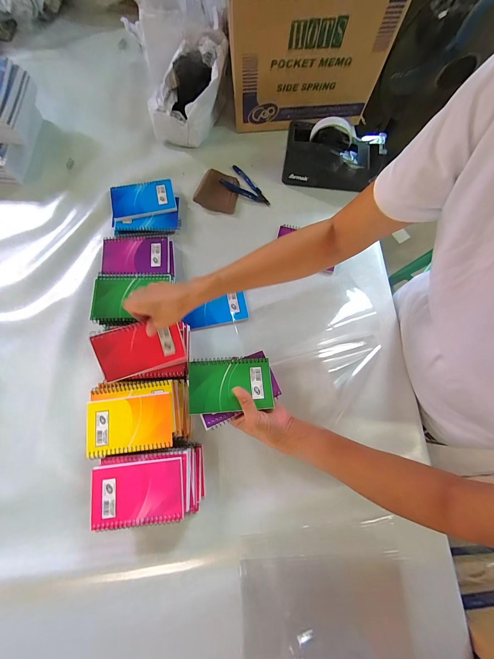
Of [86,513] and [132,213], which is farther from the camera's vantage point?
[132,213]

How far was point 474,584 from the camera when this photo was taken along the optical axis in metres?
0.497

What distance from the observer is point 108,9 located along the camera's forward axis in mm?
747

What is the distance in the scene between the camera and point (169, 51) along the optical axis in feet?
2.059

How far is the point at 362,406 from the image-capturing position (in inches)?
19.34

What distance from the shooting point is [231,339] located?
51.4 cm

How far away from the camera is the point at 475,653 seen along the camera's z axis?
40.8cm

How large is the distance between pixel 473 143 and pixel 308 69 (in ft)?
1.649

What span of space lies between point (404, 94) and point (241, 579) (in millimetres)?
1512

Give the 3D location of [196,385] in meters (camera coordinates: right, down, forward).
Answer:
(-0.077, 0.085, 0.411)

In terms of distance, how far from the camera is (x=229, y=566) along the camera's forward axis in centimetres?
42.0

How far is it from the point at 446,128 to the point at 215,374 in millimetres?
376

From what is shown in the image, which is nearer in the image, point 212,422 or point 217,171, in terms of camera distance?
point 212,422

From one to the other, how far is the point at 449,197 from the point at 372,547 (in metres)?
0.515

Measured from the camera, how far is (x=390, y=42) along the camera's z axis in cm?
49.9

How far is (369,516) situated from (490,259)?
0.426 m

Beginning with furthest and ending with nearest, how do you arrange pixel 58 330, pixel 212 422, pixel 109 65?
1. pixel 109 65
2. pixel 58 330
3. pixel 212 422

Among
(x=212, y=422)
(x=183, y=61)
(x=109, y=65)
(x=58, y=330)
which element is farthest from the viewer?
(x=109, y=65)

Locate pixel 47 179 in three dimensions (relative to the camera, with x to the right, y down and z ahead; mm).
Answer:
(-469, -352, 627)

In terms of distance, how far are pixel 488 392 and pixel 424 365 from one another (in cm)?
16.7

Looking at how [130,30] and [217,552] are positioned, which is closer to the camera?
[217,552]

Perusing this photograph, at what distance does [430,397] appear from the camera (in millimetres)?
446

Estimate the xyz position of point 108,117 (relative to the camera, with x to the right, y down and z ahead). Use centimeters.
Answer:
(-34.0, -52.0, 65.4)
